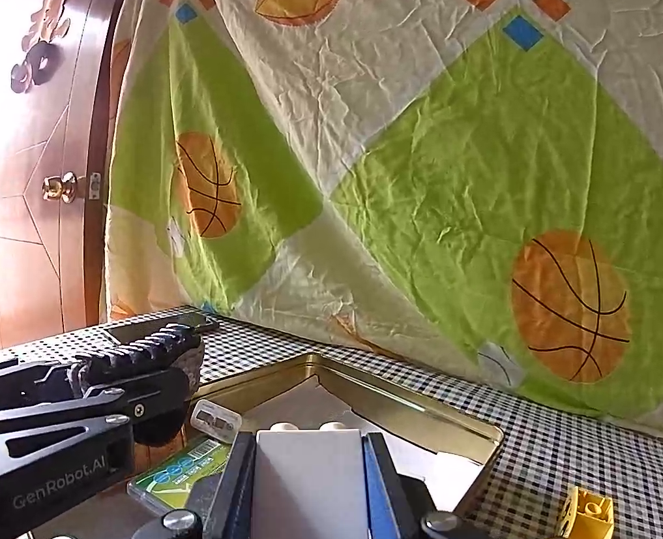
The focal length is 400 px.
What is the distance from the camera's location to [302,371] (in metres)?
0.367

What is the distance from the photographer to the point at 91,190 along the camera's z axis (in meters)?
0.675

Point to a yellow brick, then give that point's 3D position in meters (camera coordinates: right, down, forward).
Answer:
[589, 521], at (0.166, 0.145, 0.173)

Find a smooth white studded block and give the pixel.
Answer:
(310,492)

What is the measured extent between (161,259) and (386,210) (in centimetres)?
41.7

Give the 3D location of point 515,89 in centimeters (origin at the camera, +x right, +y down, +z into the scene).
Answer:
(20.7, -21.0, 38.7)

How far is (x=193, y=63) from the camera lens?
1.861 feet

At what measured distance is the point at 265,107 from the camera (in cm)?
54.6

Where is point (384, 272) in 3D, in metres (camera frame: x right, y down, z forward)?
(0.066, 0.003, 0.494)

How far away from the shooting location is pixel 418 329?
0.490 m

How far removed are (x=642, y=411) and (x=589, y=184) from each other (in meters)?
0.267

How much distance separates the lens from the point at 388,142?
0.457m

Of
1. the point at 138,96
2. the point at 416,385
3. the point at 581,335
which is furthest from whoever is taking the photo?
the point at 138,96

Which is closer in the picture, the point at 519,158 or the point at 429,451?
the point at 429,451

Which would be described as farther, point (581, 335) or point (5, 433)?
point (581, 335)

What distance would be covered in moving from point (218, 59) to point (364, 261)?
40.0cm

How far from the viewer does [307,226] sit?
1.764ft

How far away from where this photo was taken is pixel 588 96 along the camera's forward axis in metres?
0.351
